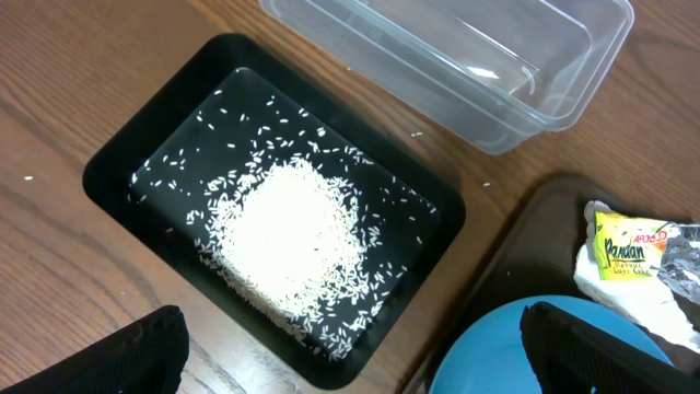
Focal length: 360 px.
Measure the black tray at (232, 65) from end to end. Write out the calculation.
True span ≈ 27.7 cm
Endpoints: (152, 100), (406, 305)
Span in the image = √((406 - 152)² + (305 - 100)²) = 326 px
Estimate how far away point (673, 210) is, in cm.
34.0
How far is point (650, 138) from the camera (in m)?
0.36
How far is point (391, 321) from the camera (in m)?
0.29
